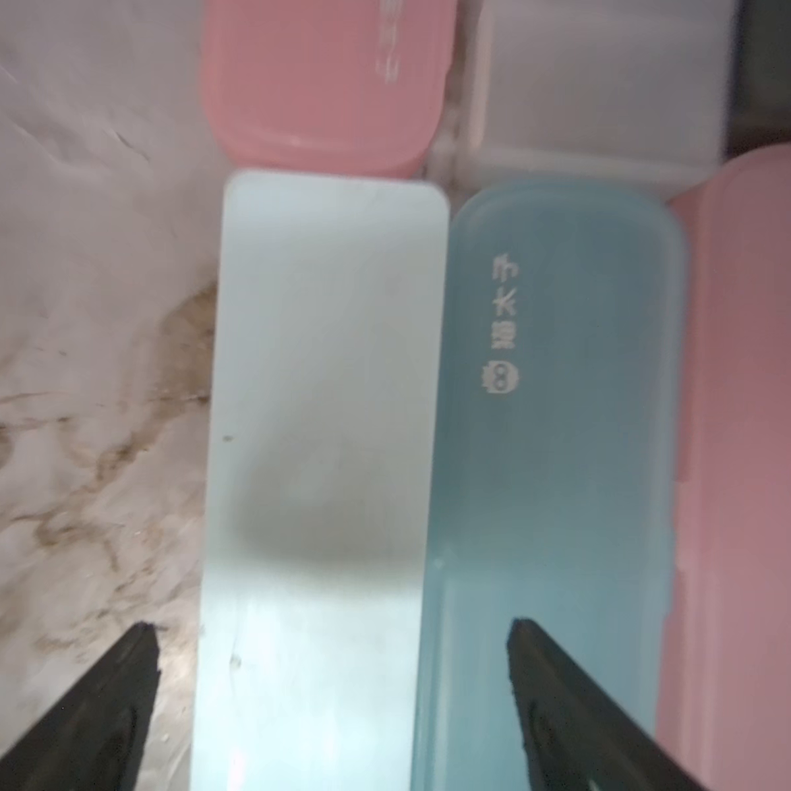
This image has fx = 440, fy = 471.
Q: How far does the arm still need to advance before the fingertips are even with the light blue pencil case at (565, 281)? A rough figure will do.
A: 7 cm
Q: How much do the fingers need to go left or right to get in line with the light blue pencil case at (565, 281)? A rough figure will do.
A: 7 cm right
